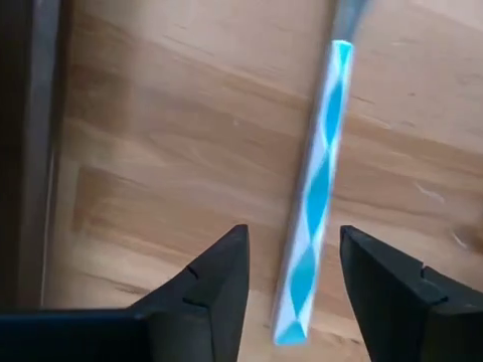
[request] How far left/right, up/down and in/out from the fingertips is the blue-and-white striped straw? (Unit: inches) Answer in a sentence.
[reply] For the tool tip to get to the blue-and-white striped straw, move it 0.3 inches to the right, 0.4 inches up and 1.0 inches forward.
